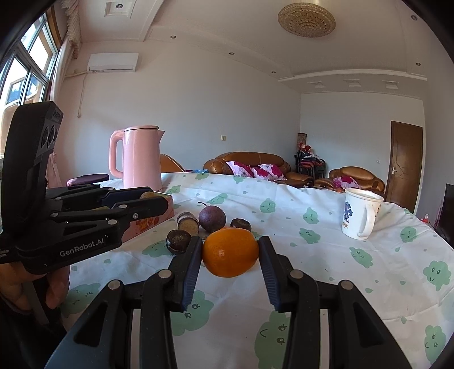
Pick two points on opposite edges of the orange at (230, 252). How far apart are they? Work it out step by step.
Actual size ≈ 3.4 cm
Edge pixels: (230, 227), (230, 277)
Size in pixels = 277 − 227 = 50 px
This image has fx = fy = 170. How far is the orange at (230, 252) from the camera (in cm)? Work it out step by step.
Depth = focal length × actual size ÷ size in pixels = 170 × 3.4 ÷ 50 = 11.6 cm
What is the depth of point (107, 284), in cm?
6.0
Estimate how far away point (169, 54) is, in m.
2.09
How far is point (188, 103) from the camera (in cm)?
257.1
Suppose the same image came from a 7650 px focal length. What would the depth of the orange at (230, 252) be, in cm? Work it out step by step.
Depth = focal length × actual size ÷ size in pixels = 7650 × 3.4 ÷ 50 = 520.2 cm
